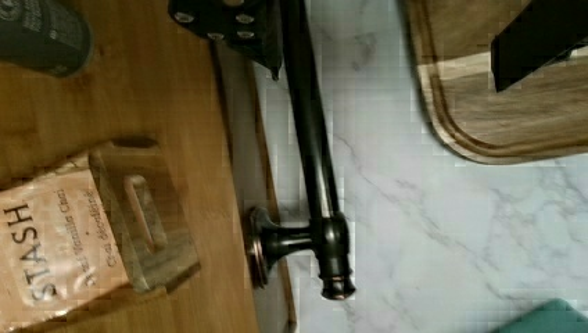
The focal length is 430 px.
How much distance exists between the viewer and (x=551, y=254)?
0.35 metres

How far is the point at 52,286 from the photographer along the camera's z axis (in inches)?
8.21

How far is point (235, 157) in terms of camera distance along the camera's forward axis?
0.847 ft

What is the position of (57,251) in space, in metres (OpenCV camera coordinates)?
(-0.119, 0.044, 0.211)

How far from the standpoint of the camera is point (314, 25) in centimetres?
36.2

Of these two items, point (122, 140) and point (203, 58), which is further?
point (203, 58)

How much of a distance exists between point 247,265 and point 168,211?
5.5 centimetres

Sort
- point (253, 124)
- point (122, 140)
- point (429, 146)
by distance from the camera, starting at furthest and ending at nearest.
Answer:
point (429, 146) > point (253, 124) > point (122, 140)

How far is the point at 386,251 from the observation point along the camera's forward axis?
0.36 meters

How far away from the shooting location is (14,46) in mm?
201

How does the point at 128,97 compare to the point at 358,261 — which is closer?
the point at 128,97

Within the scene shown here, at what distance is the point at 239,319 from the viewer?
0.824 feet

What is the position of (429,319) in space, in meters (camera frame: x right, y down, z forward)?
(0.109, 0.133, 0.363)

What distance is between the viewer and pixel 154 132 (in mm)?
250

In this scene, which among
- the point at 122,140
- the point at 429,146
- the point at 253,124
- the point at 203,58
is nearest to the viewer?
the point at 122,140

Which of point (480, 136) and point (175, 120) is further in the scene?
point (480, 136)

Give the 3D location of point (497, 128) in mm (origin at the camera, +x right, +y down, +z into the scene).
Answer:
(154, -26, 336)

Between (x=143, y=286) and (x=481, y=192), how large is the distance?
0.27 m

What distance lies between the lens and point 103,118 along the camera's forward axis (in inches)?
9.97

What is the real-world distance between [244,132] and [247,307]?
11.4cm

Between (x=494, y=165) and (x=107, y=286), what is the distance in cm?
29.5

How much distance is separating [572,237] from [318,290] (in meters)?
0.21

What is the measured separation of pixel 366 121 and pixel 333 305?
161 millimetres
